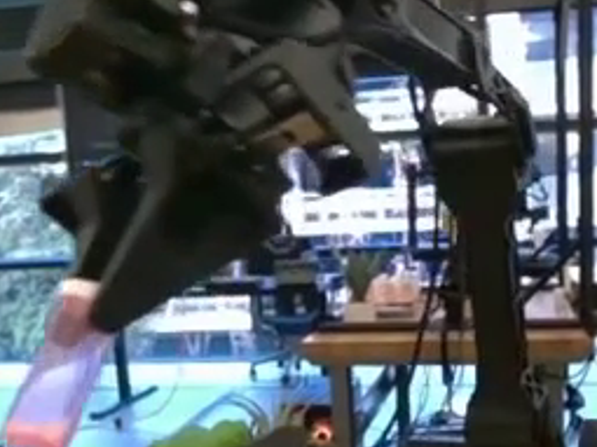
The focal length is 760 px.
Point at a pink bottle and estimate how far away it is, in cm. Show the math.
Pixel: (59, 387)
Edge pixels: (36, 358), (97, 383)
Size in the image = √((97 - 36)² + (383 - 358)²) = 66 px
Actual size ≈ 2.3 cm
Distance from the camera = focal length · actual size / size in the image = 760 · 2.3 / 66 = 26.5 cm
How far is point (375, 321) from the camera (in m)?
2.161
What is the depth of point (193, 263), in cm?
28.7
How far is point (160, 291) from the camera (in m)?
0.279
